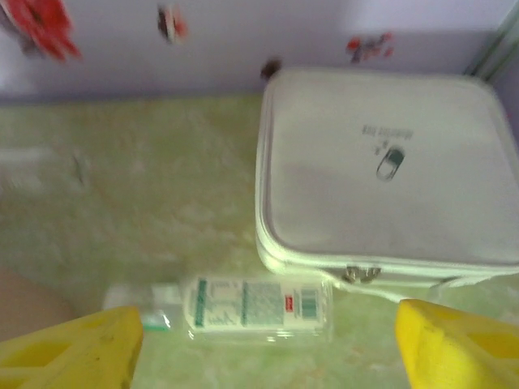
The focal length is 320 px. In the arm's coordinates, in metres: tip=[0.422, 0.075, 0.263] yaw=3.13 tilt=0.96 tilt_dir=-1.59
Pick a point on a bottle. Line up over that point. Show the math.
Bottle: at (258, 303)
Where the gripper would land: (267, 360)
Error right in the picture ≈ -0.006 m
Error up in the picture ≈ 0.040 m
Picture right, in the arm's axes = (cos(yaw), sin(yaw)) = (cos(3.13), sin(3.13)) = (-1.000, 0.012)
Picture up, in the arm's axes = (-sin(yaw), cos(yaw)) = (-0.012, -1.000)
Move = error right · picture right + error up · picture up = -0.006 · (-1.000, 0.012) + 0.040 · (-0.012, -1.000) = (0.006, -0.040) m
Target = tip + move = (0.422, 0.075) + (0.006, -0.040) = (0.428, 0.035) m
Length of the move = √(0.006² + (-0.040)²) = 0.040 m
Lined up before moving (within 0.02 m)? 0.040 ≥ 0.02, so no
